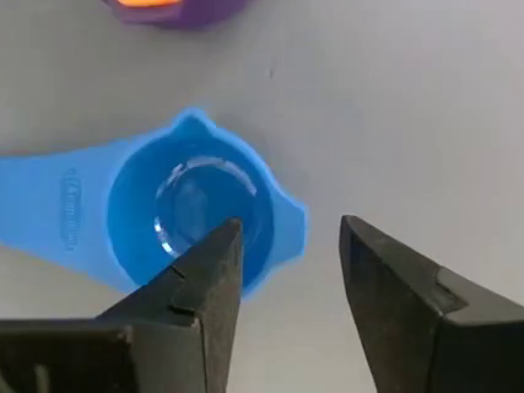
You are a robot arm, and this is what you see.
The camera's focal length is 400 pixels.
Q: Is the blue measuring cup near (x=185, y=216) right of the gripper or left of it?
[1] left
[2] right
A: 1
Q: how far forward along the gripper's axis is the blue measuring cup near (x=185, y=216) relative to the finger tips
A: 2.6 centimeters
